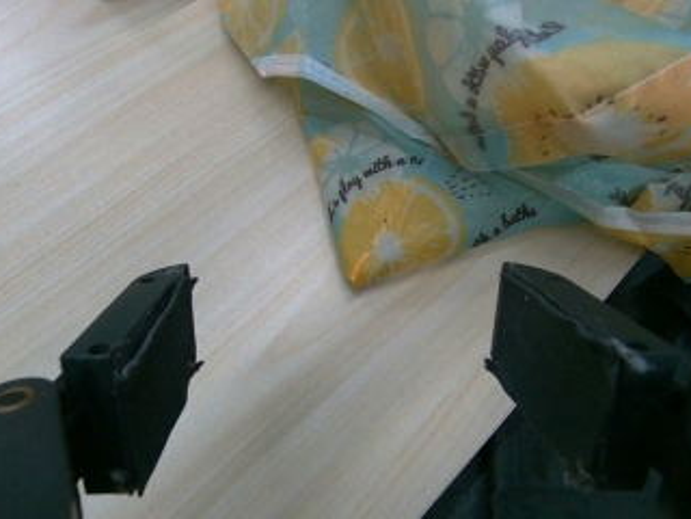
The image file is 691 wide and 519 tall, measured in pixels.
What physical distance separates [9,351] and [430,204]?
15.3cm

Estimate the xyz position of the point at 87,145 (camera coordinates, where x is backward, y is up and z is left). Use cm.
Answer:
(-18.2, 4.6, 10.5)

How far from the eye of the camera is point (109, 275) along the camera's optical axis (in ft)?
0.535

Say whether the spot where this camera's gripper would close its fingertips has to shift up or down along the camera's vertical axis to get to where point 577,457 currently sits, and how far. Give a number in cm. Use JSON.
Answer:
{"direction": "down", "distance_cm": 2.4}

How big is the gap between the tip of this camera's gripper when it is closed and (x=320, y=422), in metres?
0.061

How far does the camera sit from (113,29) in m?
0.207

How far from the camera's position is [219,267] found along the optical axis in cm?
16.9

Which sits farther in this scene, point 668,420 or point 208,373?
point 208,373

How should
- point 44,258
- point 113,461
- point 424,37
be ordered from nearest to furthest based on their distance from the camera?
point 113,461 → point 424,37 → point 44,258

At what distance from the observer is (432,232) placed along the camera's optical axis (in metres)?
0.169

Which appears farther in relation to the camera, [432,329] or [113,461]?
[432,329]

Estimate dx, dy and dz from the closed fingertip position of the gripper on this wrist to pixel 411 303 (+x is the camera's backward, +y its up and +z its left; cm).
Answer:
(-5.8, -0.8, -2.3)

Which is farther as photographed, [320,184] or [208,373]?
[320,184]

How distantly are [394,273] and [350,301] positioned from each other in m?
0.020

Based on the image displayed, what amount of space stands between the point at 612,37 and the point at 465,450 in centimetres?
12.3

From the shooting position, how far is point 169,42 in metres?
0.207

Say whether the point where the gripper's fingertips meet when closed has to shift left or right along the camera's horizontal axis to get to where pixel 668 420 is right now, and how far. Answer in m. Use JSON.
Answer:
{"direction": "right", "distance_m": 0.044}

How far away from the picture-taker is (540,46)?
117mm

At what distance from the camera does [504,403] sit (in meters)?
0.162

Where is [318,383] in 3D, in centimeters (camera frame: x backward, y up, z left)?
(-15.7, -4.2, 0.9)

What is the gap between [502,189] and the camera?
174mm

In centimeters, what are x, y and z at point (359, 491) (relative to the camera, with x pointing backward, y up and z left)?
(-14.6, -7.2, -0.4)

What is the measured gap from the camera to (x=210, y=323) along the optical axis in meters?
0.161

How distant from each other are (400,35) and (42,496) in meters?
0.151

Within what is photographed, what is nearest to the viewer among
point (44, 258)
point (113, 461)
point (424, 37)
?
point (113, 461)

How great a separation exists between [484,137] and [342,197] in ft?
0.181

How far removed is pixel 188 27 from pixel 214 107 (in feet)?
0.161
